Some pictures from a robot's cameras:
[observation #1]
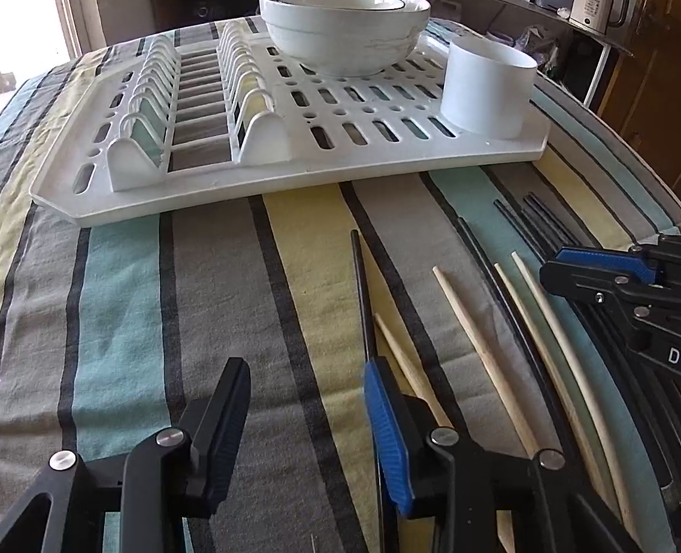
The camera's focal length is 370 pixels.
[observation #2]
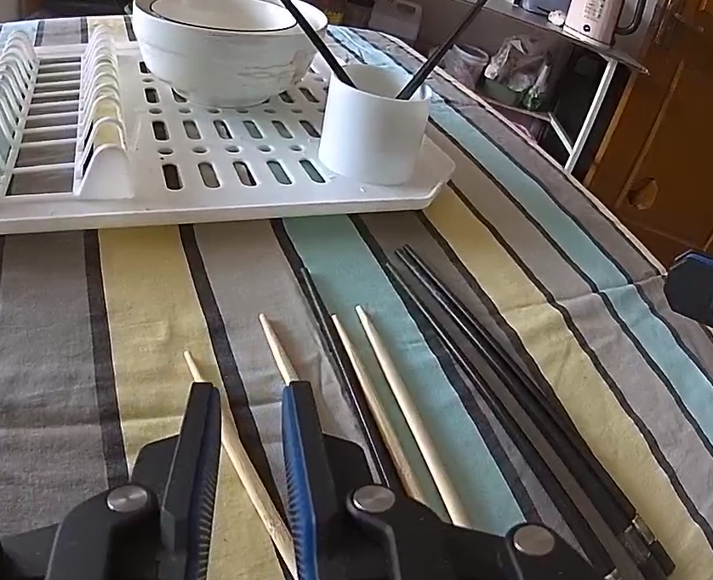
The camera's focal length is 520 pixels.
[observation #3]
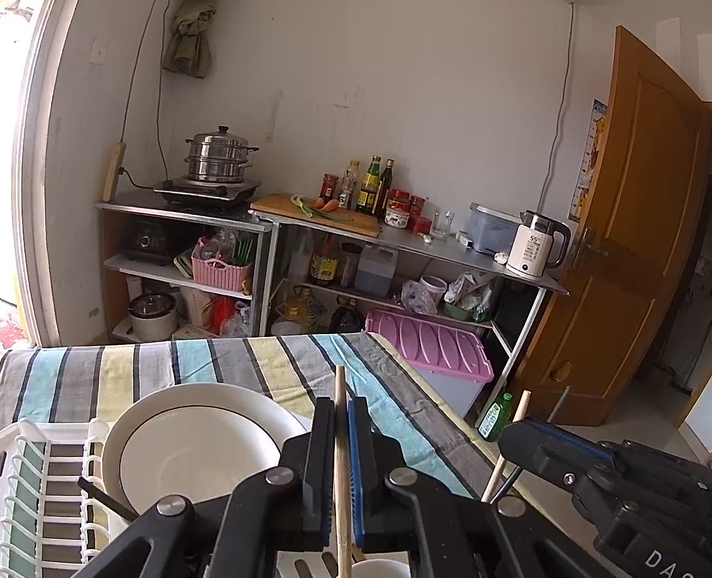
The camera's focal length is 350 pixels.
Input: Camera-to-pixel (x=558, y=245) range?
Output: 116 centimeters.
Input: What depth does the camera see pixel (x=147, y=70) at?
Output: 105 centimeters.
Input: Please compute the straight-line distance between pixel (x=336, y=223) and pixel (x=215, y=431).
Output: 96 centimeters.
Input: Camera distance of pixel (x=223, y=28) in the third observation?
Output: 123 centimeters.
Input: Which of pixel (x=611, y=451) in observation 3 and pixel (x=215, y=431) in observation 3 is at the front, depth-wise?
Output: Pixel (x=611, y=451) in observation 3.
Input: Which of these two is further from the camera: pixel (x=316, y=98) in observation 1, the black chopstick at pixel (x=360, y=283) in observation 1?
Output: Pixel (x=316, y=98) in observation 1.
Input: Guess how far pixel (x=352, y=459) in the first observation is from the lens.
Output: 12 centimeters.
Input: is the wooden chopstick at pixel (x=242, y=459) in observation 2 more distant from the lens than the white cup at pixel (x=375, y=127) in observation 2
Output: No.
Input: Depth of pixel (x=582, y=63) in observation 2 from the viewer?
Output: 154 centimeters.
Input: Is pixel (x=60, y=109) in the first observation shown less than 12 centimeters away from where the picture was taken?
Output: No.
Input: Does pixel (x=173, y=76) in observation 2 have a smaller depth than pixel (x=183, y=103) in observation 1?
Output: No.
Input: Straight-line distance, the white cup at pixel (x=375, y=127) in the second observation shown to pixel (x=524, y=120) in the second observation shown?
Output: 154 centimeters.
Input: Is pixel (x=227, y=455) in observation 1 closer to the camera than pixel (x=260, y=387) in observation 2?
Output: Yes.
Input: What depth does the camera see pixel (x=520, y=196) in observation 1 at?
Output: 22 centimeters.
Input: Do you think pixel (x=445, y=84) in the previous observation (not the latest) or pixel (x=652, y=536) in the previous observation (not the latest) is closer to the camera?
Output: Pixel (x=652, y=536) in the previous observation (not the latest).
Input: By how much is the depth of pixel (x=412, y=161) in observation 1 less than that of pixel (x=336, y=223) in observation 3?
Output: 93 centimeters.
